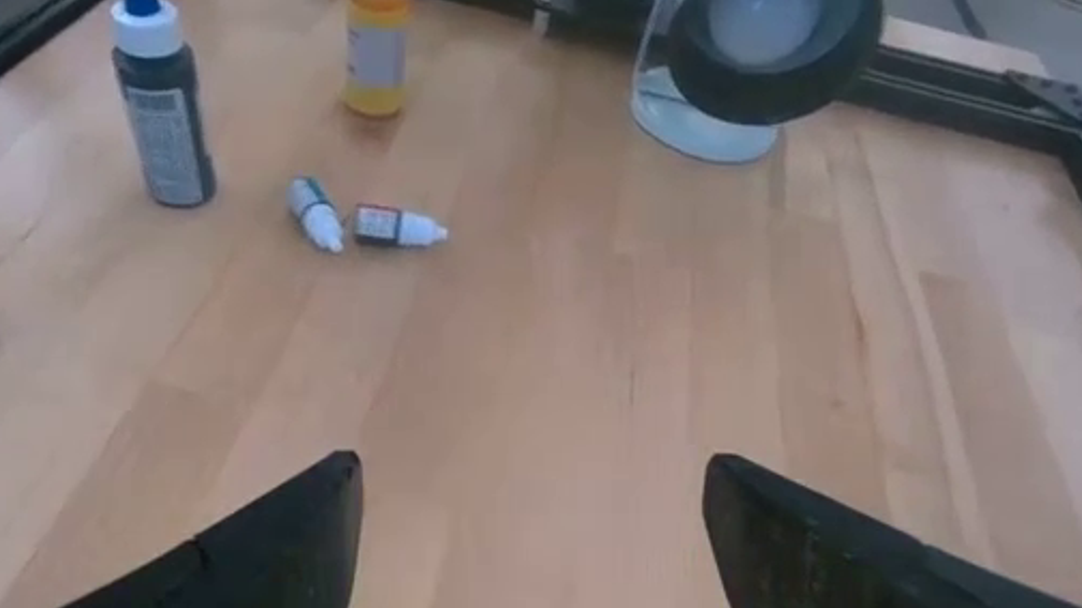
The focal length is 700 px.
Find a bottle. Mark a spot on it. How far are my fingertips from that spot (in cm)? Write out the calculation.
Where the fingertips would meet: at (541, 502), depth: about 10.9 cm
Bottle: at (153, 54), depth: about 30.5 cm
Ahead = object depth - fingertip depth = 30.5 - 10.9 = 19.6 cm
Right of the fingertips: about -15.2 cm
Down from the fingertips: about -16.3 cm
Total distance = sqrt(ahead^2 + right^2 + down^2) = sqrt(19.6^2 + (-15.2)^2 + (-16.3)^2) = 29.7 cm
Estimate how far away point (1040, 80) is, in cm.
57.6
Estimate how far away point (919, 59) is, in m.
0.578
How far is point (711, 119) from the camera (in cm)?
46.9
